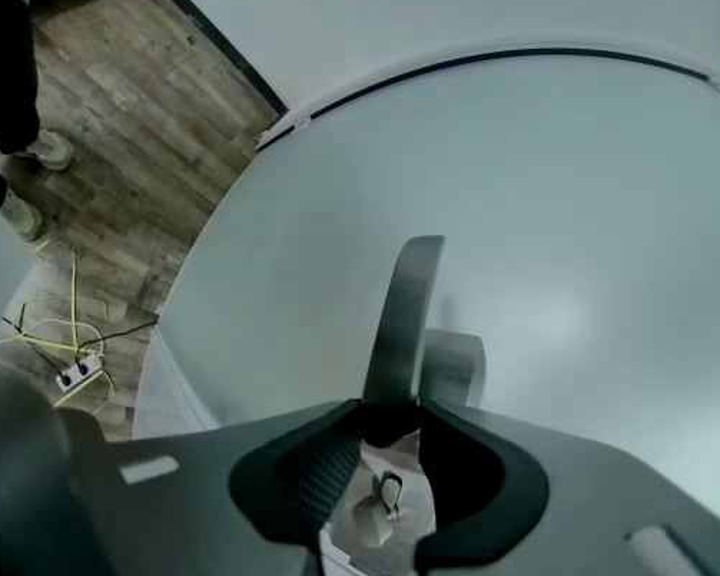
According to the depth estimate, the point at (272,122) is 901 mm from the camera.
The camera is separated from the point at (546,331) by 116 mm.
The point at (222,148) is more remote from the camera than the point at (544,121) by 600 mm.
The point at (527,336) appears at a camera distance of 122 mm.
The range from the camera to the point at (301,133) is 666 mm.
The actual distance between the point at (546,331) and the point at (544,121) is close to 299 mm.
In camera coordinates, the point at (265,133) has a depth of 865 mm.
